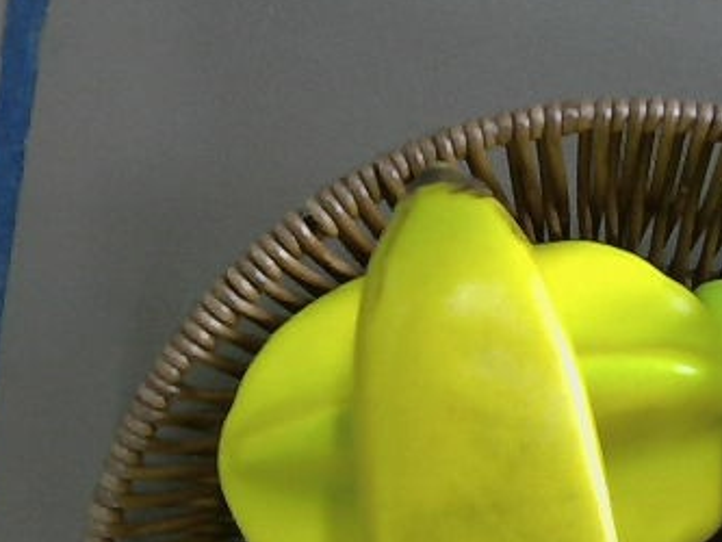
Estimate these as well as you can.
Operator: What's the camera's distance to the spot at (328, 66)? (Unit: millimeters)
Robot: 242 mm
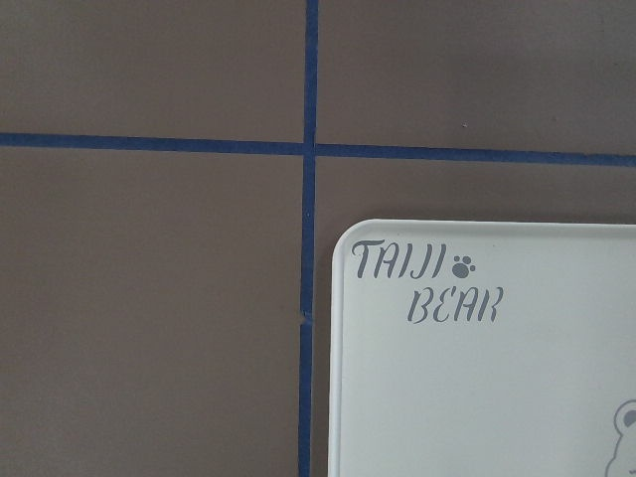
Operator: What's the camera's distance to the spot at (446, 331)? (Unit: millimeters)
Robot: 384 mm
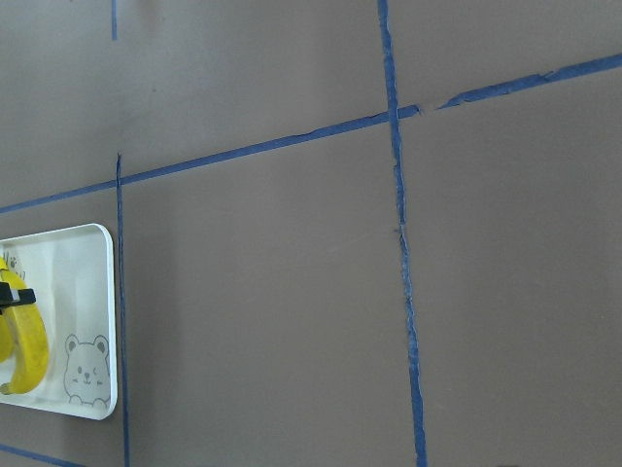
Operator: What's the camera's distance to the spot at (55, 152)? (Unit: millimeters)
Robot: 701 mm
